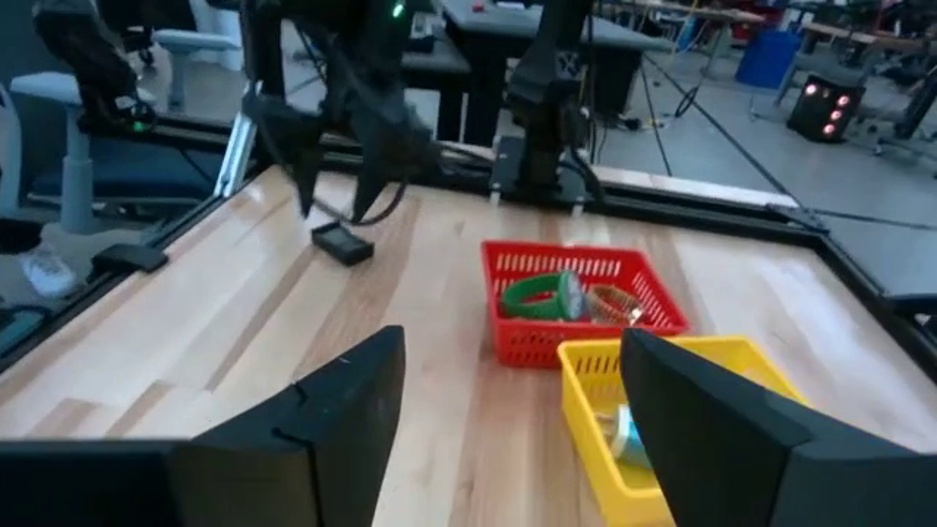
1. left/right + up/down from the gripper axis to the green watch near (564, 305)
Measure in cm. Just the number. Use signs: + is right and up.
[6.7, -11.1]
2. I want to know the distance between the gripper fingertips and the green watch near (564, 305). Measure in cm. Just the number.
28.8
